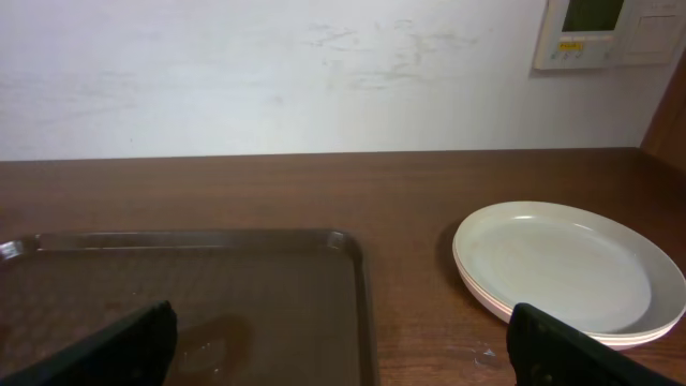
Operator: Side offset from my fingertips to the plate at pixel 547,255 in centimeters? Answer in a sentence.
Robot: Taken left-right from the claw, the plate at pixel 547,255 is located 21.3 centimeters right.
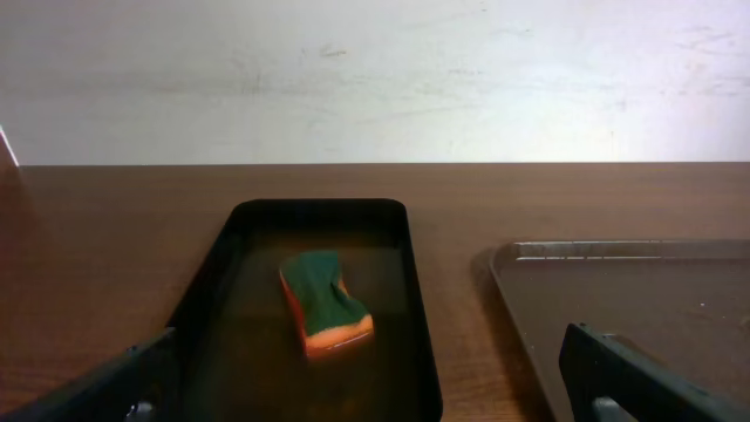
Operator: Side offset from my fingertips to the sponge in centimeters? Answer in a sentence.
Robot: Taken left-right from the claw, the sponge is located 3.4 centimeters left.
